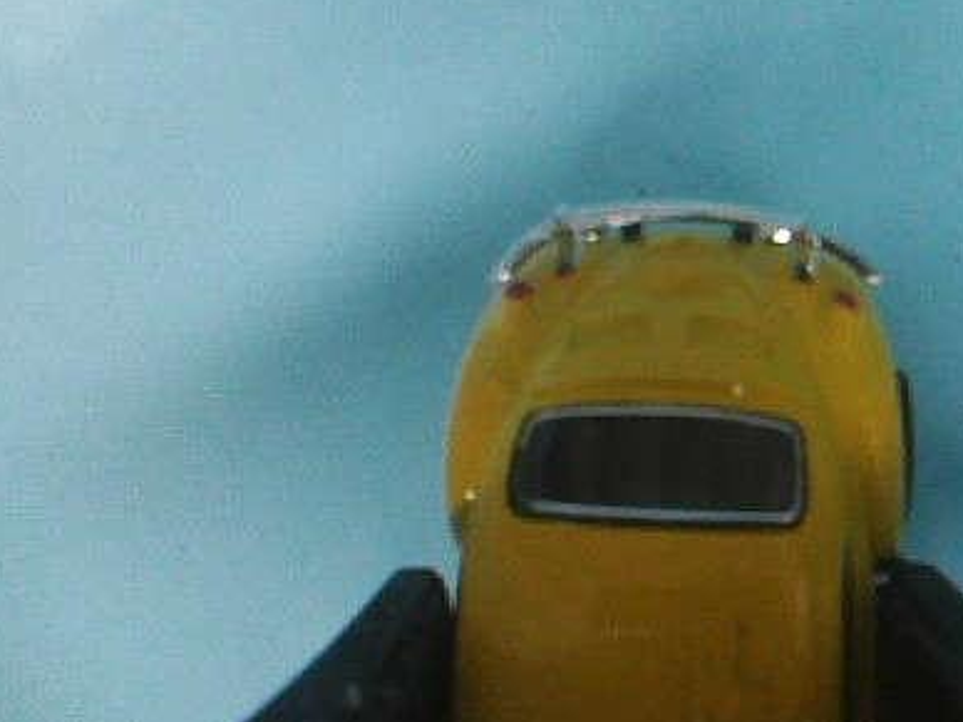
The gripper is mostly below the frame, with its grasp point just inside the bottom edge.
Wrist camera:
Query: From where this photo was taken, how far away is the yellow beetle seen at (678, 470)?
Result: ~11cm.
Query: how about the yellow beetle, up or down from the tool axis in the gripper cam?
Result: Up.
